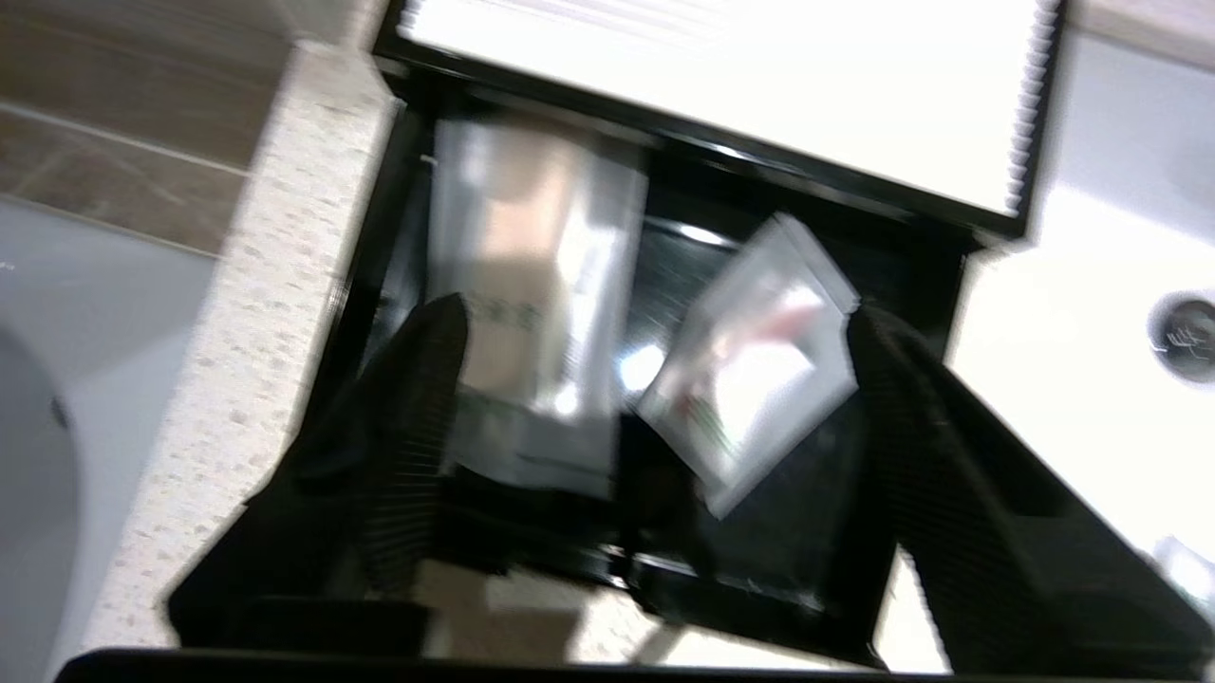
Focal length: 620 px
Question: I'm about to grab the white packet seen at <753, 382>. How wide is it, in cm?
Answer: 9.0

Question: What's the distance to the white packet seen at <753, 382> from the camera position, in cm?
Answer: 22.0

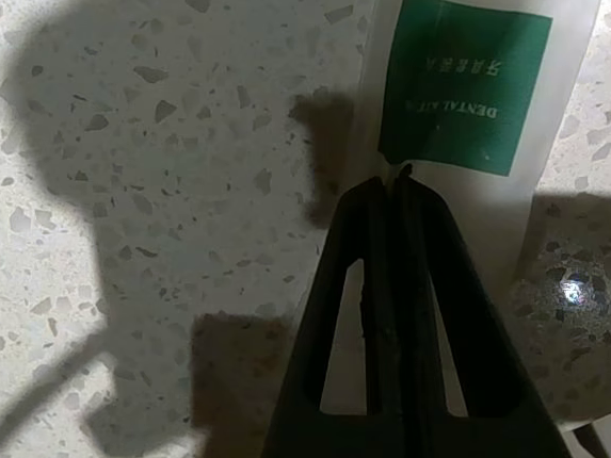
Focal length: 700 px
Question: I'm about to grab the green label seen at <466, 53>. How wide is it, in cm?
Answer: 2.6

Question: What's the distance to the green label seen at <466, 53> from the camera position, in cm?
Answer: 11.8

